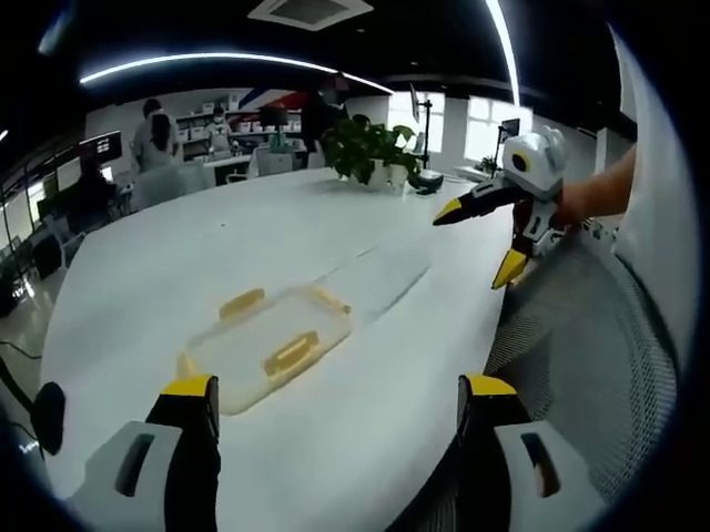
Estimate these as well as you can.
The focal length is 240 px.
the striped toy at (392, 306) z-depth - Not in this picture
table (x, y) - (365, 442)
